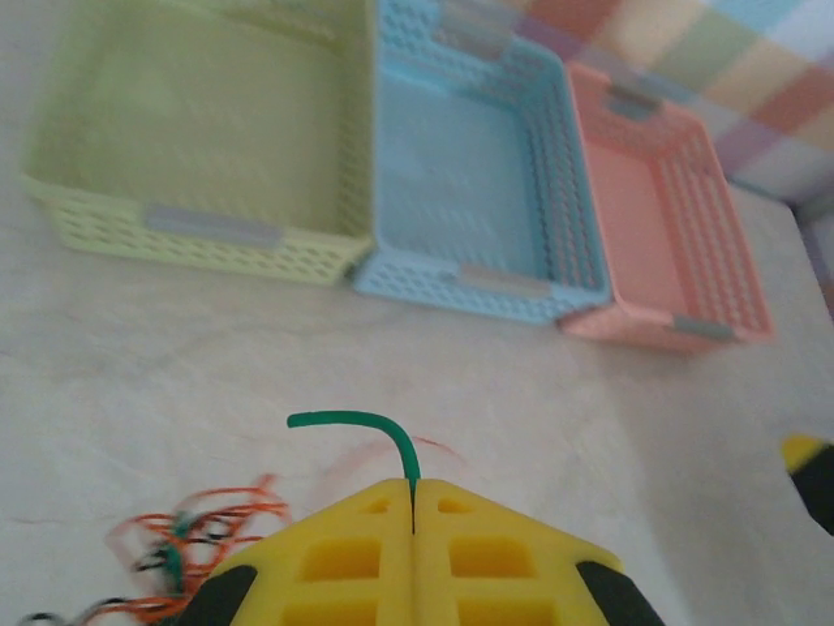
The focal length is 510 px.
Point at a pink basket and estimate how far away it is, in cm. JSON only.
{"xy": [684, 279], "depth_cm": 59.0}
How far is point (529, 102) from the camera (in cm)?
56.5
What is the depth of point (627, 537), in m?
0.433
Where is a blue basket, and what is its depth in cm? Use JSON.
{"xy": [485, 231], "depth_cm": 50.2}
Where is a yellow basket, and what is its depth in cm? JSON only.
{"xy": [201, 140], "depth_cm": 41.6}
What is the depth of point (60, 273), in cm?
33.7
